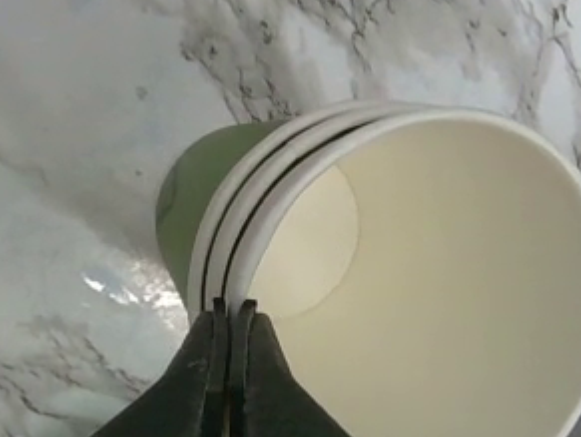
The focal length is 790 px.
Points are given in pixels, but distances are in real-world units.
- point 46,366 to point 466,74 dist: 0.196 m
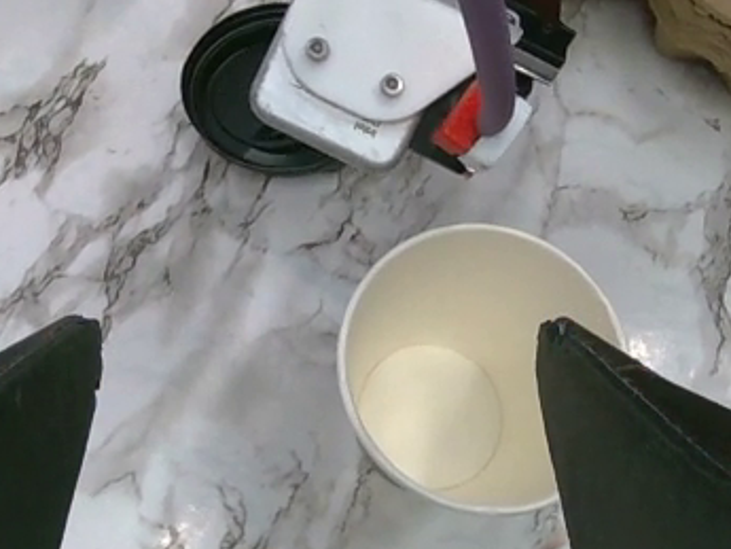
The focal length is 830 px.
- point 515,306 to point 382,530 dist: 0.110 m
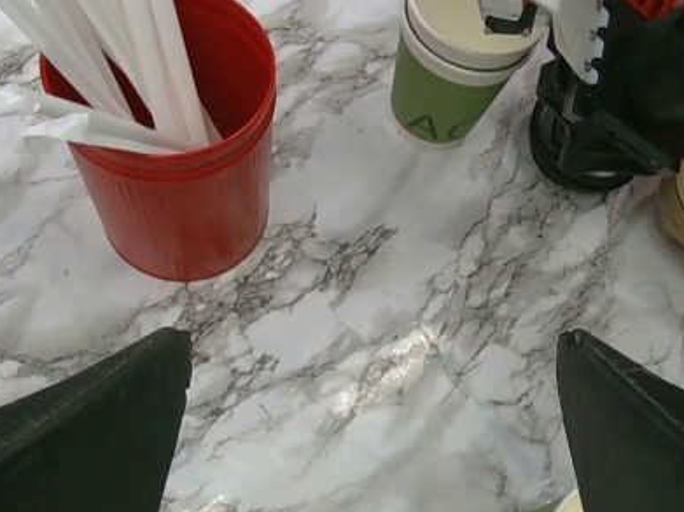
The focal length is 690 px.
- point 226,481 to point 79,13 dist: 0.260 m
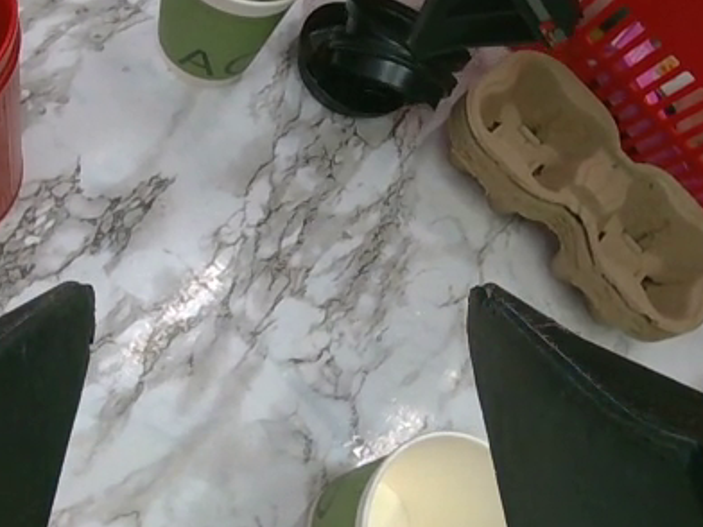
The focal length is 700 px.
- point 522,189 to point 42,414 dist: 0.382 m
